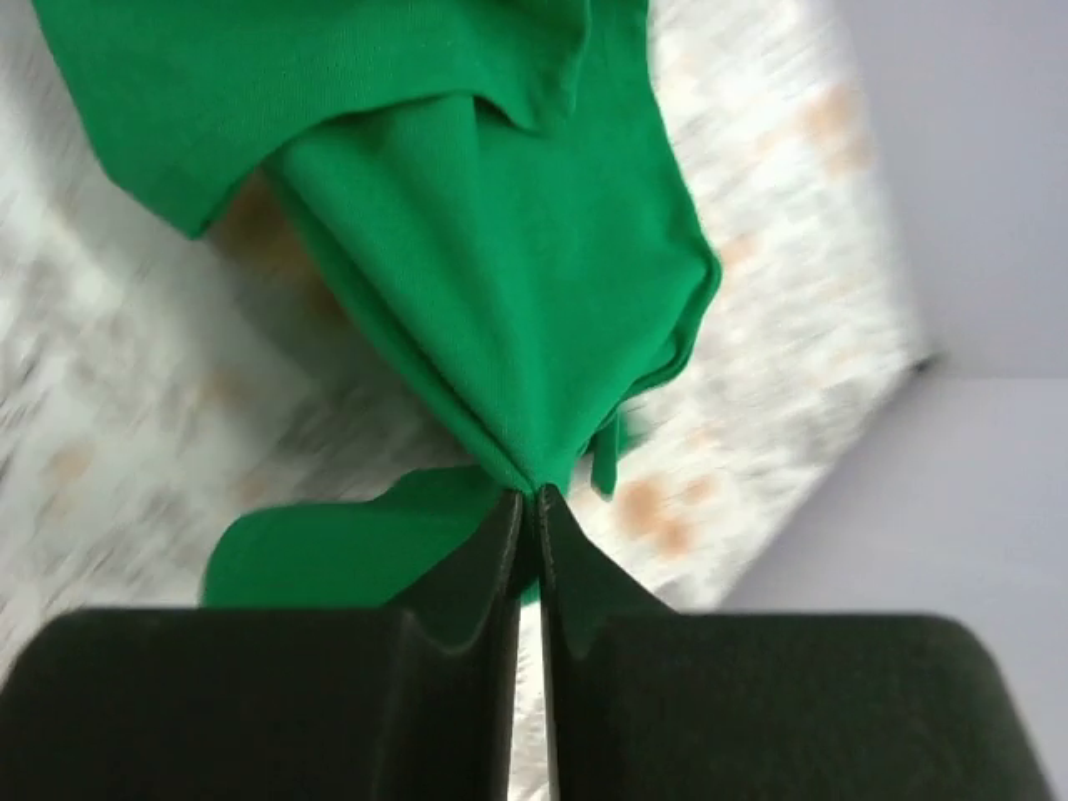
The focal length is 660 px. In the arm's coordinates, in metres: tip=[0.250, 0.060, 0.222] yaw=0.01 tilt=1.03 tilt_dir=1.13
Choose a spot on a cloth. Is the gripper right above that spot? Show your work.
Cloth: at (464, 157)
Where the gripper would land: (287, 449)
Gap right in the image: about 0.015 m
Gap up in the image: about 0.098 m
Image right, in the arm's axes = (cos(yaw), sin(yaw)) = (cos(0.01), sin(0.01)) = (1.000, 0.010)
Image up, in the arm's axes = (-sin(yaw), cos(yaw)) = (-0.010, 1.000)
Move = gap right * image right + gap up * image up = 0.015 * (1.000, 0.010) + 0.098 * (-0.010, 1.000) = (0.014, 0.098) m
Target = tip + move = (0.250, 0.060) + (0.014, 0.098) = (0.264, 0.158) m
Distance to move = sqrt(0.014^2 + 0.098^2) = 0.099 m
Lined up (within 0.02 m)? 0.099 >= 0.02, so no
